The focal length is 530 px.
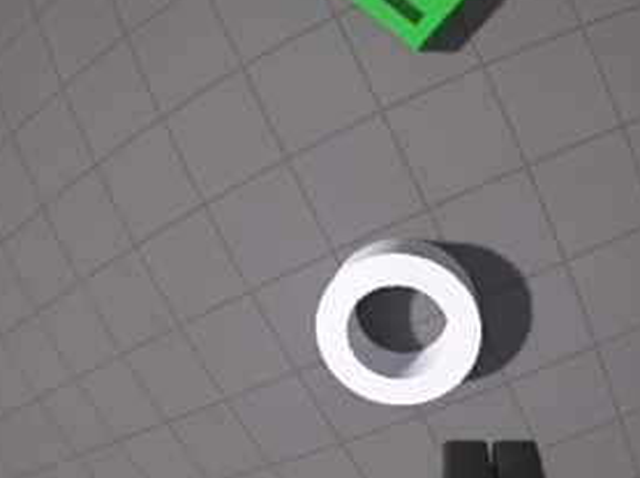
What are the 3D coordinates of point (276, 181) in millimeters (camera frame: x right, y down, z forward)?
(-15, -19, 173)

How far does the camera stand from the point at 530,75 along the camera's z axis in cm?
14.6

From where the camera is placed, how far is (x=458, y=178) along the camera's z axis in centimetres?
15.9

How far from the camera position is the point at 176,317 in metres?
0.20

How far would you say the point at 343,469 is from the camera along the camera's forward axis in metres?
0.20

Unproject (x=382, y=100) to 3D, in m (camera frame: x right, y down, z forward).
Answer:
(0.018, -0.043, 0.159)

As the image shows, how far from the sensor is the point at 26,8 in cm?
18.0

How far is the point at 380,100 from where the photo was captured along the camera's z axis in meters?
0.16

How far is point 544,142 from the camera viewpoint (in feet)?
0.49

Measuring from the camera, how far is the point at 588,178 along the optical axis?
14.9 cm

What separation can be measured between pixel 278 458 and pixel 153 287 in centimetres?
8.4

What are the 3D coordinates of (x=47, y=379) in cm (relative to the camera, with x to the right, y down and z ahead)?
(-13.2, 6.2, 22.2)

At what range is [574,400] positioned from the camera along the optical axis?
16.8 centimetres
